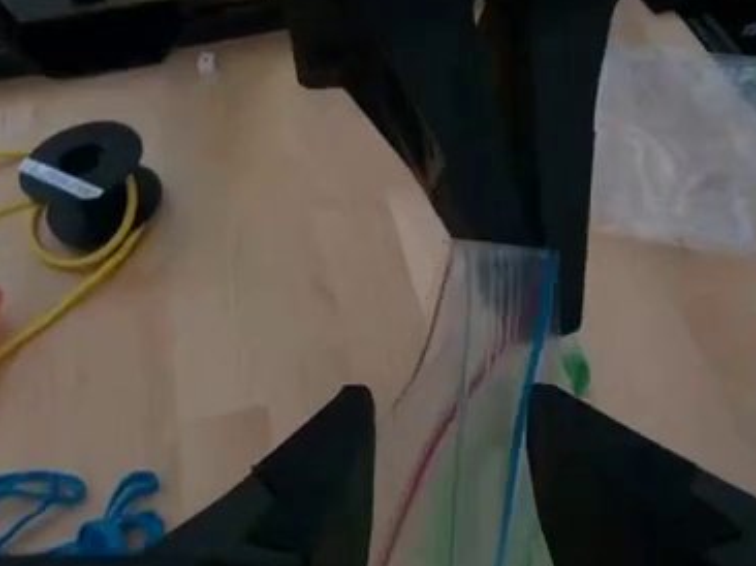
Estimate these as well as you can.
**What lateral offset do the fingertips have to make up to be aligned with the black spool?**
Left: 18.9 cm.

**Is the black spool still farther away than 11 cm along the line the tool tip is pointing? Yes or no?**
Yes.

